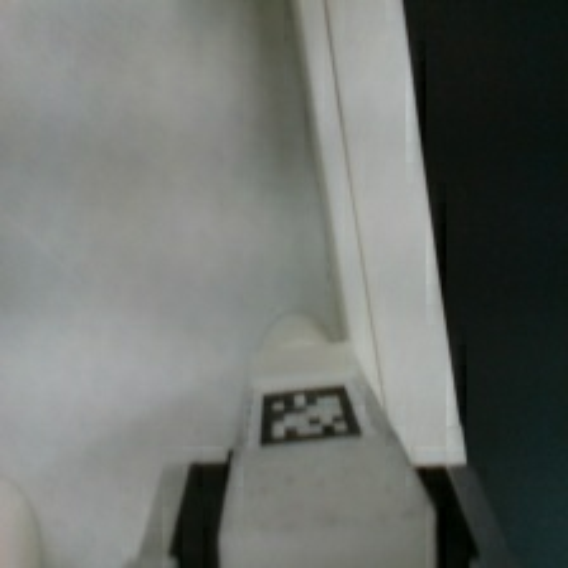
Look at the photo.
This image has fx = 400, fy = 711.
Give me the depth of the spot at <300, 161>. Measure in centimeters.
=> 14.0
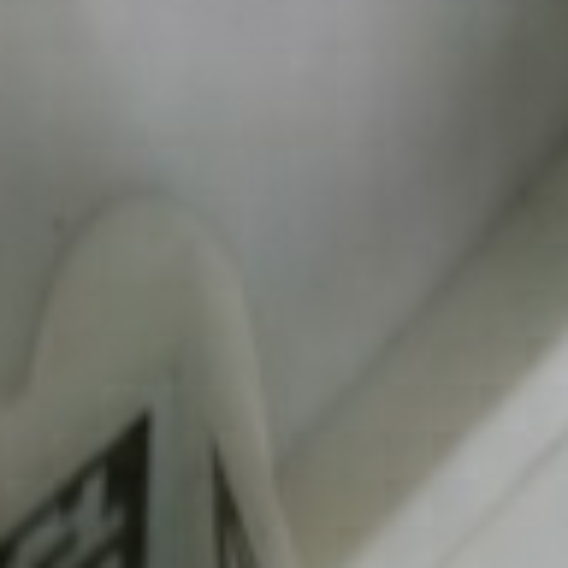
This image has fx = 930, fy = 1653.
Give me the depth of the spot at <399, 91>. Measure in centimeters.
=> 13.9
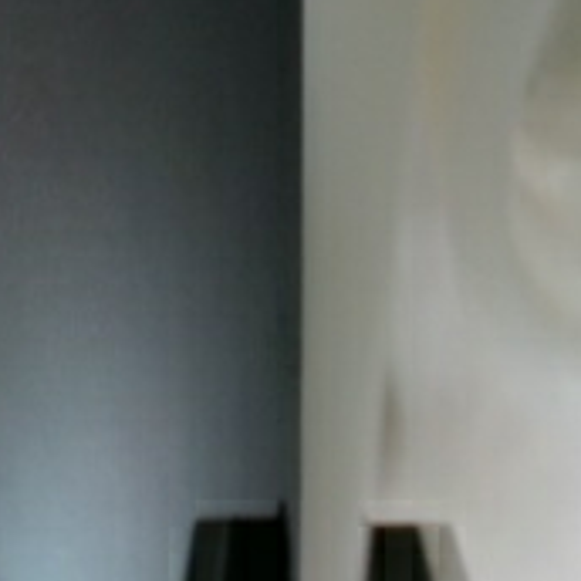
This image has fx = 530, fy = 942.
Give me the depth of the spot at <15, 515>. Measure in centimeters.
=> 15.0
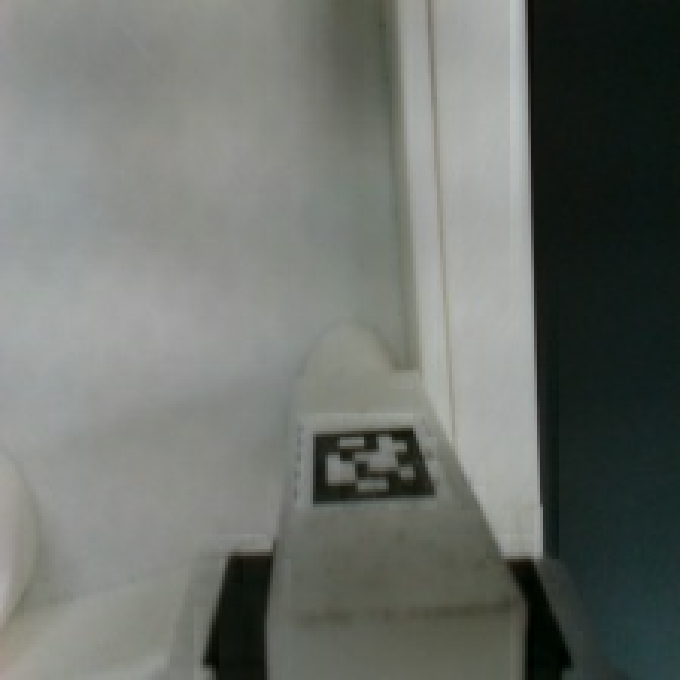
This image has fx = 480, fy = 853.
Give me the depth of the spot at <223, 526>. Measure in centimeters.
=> 15.3
